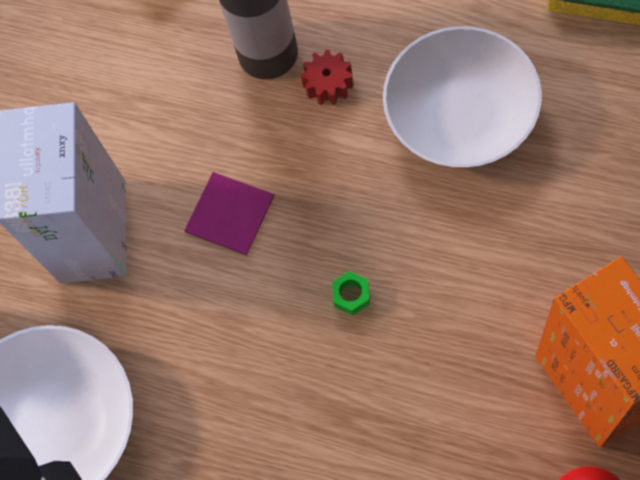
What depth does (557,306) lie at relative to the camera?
0.836 meters

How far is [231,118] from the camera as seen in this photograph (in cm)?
110.1

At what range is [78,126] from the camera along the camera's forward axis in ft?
3.083

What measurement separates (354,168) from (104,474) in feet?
1.176

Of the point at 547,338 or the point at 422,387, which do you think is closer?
the point at 547,338

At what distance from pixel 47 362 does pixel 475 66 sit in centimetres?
48.4

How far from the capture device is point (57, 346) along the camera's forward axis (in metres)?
1.016

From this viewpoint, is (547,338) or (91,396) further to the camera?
(91,396)

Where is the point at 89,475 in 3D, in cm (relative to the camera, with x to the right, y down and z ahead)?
(-19.8, 20.2, 97.7)

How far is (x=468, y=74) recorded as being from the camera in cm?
108.9

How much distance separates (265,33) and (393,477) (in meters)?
0.410

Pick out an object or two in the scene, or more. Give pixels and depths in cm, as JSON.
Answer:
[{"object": "tile", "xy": [229, 213], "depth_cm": 106.3}, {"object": "box", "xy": [62, 193], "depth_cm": 90.8}]

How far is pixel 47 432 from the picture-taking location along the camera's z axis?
1.007 metres

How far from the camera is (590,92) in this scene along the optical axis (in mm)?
1075

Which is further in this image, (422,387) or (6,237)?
(6,237)

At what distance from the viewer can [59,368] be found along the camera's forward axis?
1.022 meters

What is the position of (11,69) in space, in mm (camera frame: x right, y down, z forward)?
(-310, -171, 1144)

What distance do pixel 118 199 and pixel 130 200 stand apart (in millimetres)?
29
